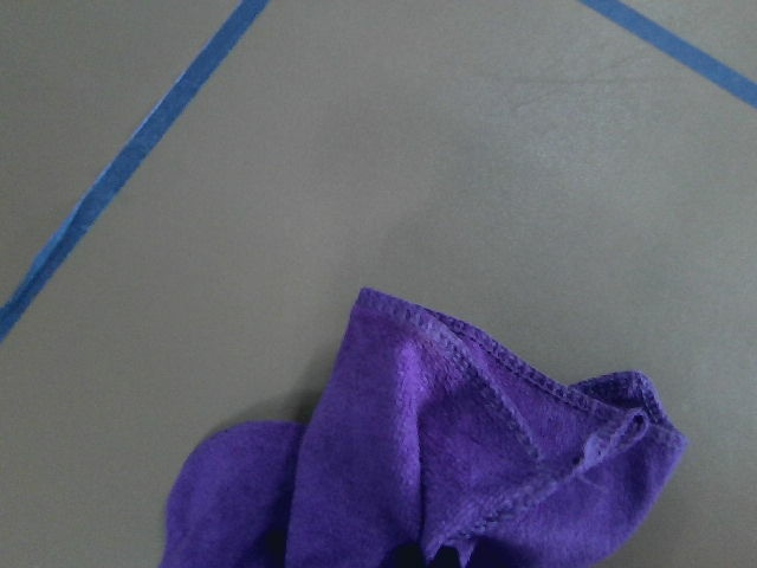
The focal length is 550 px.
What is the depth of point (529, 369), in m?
0.200
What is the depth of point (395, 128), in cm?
22.6
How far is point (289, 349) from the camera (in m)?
0.210
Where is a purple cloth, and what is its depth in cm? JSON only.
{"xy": [442, 454], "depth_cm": 17.6}
